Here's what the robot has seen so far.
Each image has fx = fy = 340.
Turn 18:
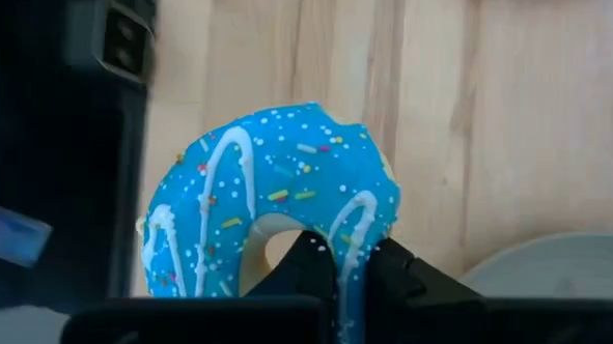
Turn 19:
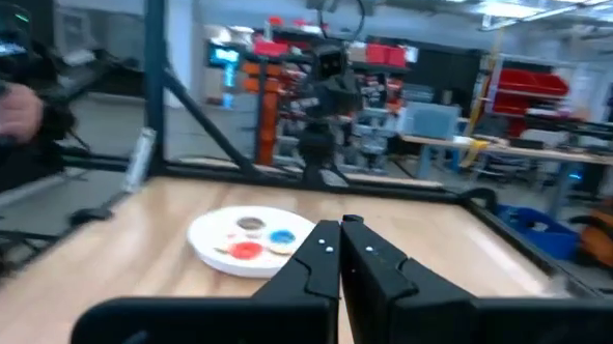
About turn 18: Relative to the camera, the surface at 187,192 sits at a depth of 0.094 m.
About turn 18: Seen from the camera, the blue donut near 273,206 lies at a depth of 0.089 m.
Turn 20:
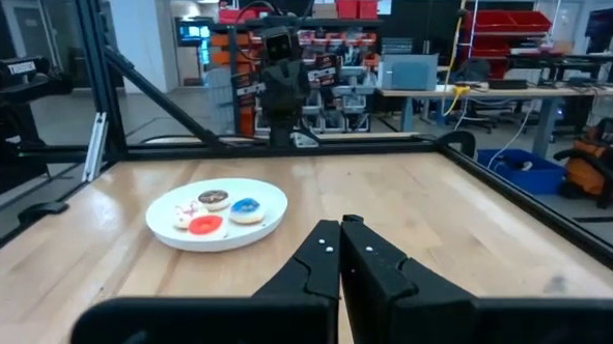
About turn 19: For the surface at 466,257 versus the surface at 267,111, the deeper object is the surface at 267,111.
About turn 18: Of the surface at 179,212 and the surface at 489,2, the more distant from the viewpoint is the surface at 489,2.
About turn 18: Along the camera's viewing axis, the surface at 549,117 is 0.201 m out.
